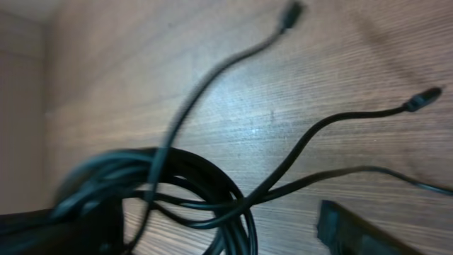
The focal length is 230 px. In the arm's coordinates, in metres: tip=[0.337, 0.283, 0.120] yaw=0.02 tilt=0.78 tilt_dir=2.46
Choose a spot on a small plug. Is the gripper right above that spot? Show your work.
Small plug: at (423, 98)
Where the gripper would land: (228, 209)
Error right in the image: about 0.073 m
Error up in the image: about 0.059 m
Image right, in the arm's axes = (cos(yaw), sin(yaw)) = (cos(0.02), sin(0.02)) = (1.000, 0.020)
Image up, in the arm's axes = (-sin(yaw), cos(yaw)) = (-0.020, 1.000)
Move = error right * image right + error up * image up = 0.073 * (1.000, 0.020) + 0.059 * (-0.020, 1.000) = (0.072, 0.060) m
Target = tip + move = (0.337, 0.283) + (0.072, 0.060) = (0.409, 0.343) m
Distance to move = sqrt(0.072^2 + 0.060^2) = 0.094 m
Lined up (within 0.02 m)? 0.094 >= 0.02, so no
